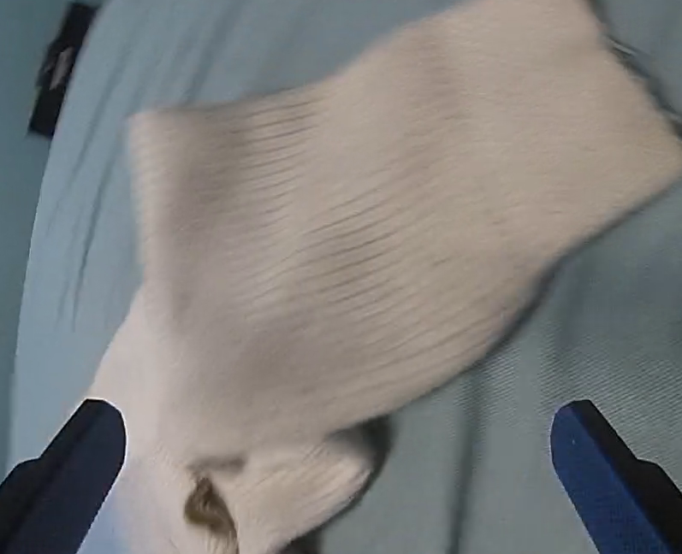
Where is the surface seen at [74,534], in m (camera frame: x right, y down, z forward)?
(-0.047, 0.046, 0.076)

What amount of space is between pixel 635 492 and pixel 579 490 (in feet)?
0.067

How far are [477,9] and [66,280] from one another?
51.6 cm

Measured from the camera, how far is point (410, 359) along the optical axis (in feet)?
0.697

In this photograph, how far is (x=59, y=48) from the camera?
50.63 inches

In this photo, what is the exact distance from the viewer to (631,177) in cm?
17.2

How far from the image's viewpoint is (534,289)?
0.194 meters

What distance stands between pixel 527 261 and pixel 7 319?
1.760 metres

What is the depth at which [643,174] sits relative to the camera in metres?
0.169

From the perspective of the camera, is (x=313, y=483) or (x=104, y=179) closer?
(x=313, y=483)

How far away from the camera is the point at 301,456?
240mm

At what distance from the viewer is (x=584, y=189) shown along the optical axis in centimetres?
18.2

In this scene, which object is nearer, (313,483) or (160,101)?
(313,483)

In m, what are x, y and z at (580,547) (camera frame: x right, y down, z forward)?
(0.087, 0.099, 0.157)

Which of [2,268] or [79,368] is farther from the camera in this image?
[2,268]

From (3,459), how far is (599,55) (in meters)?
2.104

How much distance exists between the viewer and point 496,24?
211 mm

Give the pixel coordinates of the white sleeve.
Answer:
(388,207)
